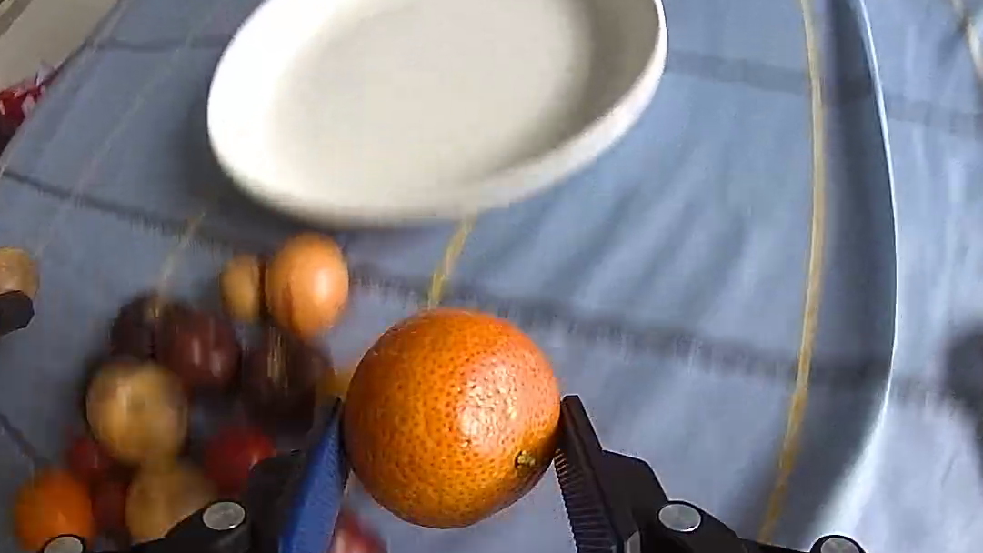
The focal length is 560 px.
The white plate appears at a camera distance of 30.0 cm.
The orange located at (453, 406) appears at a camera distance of 9.9 cm.
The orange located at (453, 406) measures 4.2 cm across.
